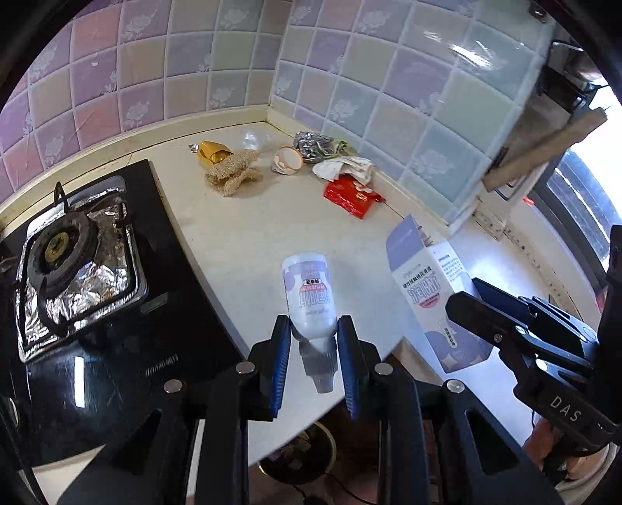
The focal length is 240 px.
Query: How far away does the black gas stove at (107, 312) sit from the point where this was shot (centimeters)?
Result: Roughly 17.3 cm from the viewpoint.
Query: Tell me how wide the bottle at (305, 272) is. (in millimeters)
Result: 22 mm or so.
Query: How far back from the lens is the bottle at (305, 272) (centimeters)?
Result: Estimated at 11.9 cm.
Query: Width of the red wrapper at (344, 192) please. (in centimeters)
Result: My estimate is 7.6 cm.
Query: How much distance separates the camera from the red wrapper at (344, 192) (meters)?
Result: It's 0.373 m away.
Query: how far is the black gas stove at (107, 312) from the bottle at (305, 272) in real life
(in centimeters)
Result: It comes to 21.3 cm.
